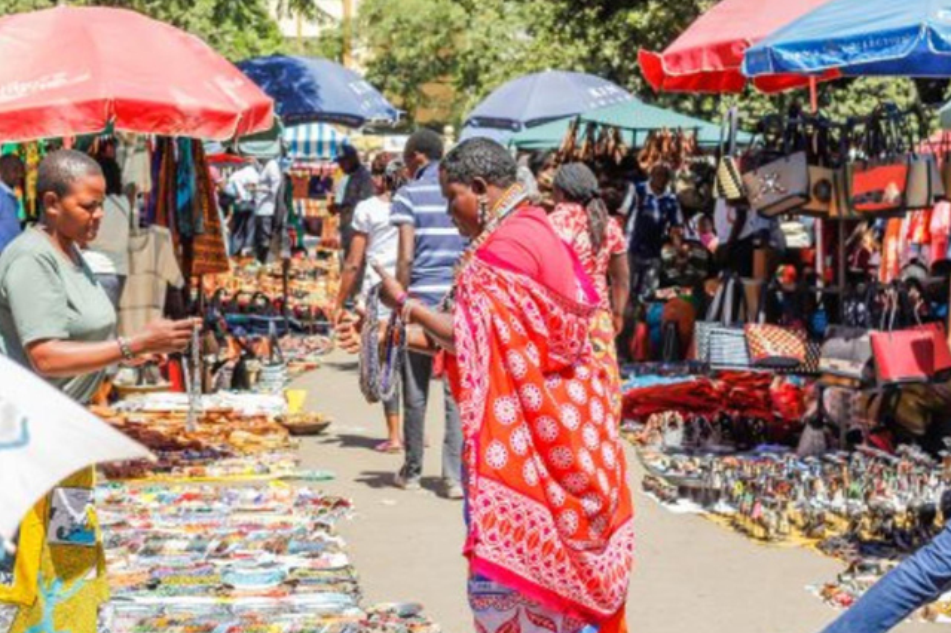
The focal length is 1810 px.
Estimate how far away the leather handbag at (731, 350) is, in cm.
1184.4
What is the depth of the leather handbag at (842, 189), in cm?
1157.0
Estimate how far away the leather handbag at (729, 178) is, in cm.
1280.5
